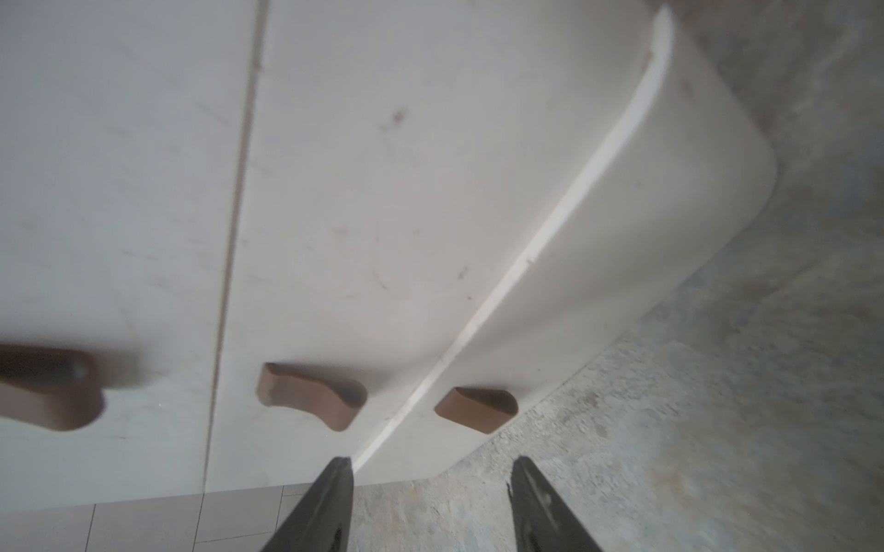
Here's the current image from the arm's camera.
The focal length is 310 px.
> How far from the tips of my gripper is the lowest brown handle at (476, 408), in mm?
Approximately 56 mm.
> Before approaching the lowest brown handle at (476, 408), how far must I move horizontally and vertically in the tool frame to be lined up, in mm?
Right by 21 mm / down by 24 mm.
